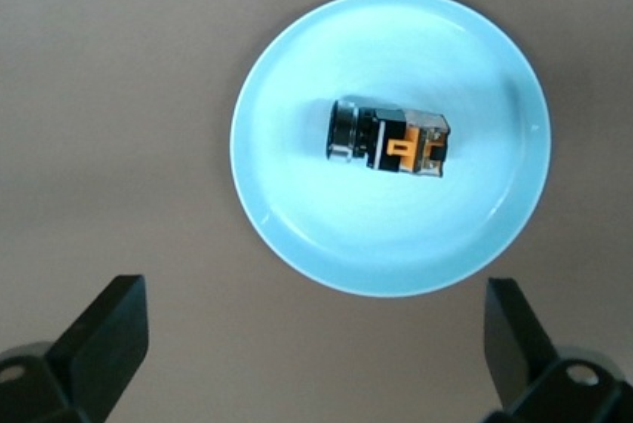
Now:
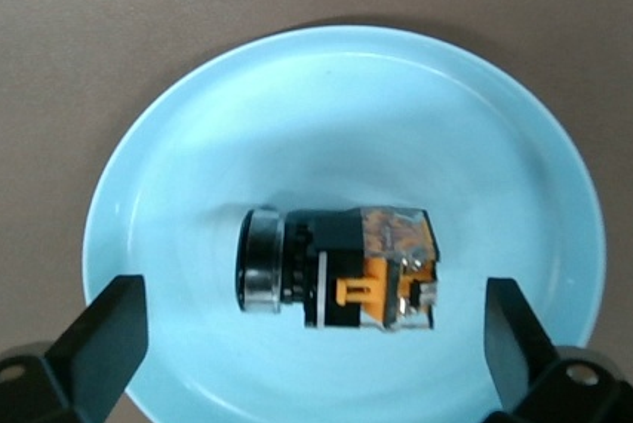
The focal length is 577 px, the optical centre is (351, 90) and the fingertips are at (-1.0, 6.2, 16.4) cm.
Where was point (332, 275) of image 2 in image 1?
[386, 136]
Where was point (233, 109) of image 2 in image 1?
[326, 40]
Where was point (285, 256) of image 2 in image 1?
[358, 126]
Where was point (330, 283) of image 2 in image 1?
[385, 141]
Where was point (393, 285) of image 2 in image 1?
[421, 146]
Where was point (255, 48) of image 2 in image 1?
[342, 2]
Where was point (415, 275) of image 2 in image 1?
[435, 142]
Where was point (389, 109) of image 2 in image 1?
[423, 46]
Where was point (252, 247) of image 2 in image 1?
[339, 119]
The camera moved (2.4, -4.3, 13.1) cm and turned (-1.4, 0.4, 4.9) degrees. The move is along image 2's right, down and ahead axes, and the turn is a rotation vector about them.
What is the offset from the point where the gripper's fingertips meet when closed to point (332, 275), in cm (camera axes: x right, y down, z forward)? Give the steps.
Same point in image 1: (386, 136)
Lens distortion: small
With the camera's turn undone = (386, 136) rotated by (1.4, -0.4, -4.9) degrees = (385, 119)
Parallax in y = 119 - 275 = -156 px
Pixels from centre = 119 - 90 = 29 px
Depth = (focal length * move down - pixels from centre * move ahead) / parallax = (577 * (-4.3) - 29 * 13.1) / (-156) = (-2481.1 - 379.9) / (-156) = -2861 / (-156) = 18.3 cm
Right of the camera = (x - centre x) * depth / focal length = (332 - 351) * 18.3 / 577 = -0.6 cm
Down from the camera = (y - centre y) * depth / focal length = (275 - 90) * 18.3 / 577 = 5.9 cm
Offset = (right, down, depth) - fingertips = (-0.6, 5.9, 18.3) - (-1.0, 6.2, 16.4) = (0.4, -0.3, 1.9) cm
Between the fingers? no
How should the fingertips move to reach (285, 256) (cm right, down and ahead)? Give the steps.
Same point in image 1: (358, 126)
Lens distortion: small
With the camera's turn undone = (358, 126) rotated by (1.4, -0.4, -4.9) degrees = (356, 111)
Parallax in y = 111 - 256 = -145 px
Pixels from centre = 111 - 90 = 21 px
Depth = (focal length * move down - pixels from centre * move ahead) / parallax = (577 * (-4.3) - 21 * 13.1) / (-145) = (-2481.1 - 275.1) / (-145) = -2756.2 / (-145) = 19.0 cm
Right of the camera = (x - centre x) * depth / focal length = (285 - 351) * 19.0 / 577 = -2.2 cm
Down from the camera = (y - centre y) * depth / focal length = (256 - 90) * 19.0 / 577 = 5.5 cm
Offset = (right, down, depth) - fingertips = (-2.2, 5.5, 19.0) - (-1.0, 6.2, 16.4) = (-1.2, -0.7, 2.6) cm
Between the fingers? no
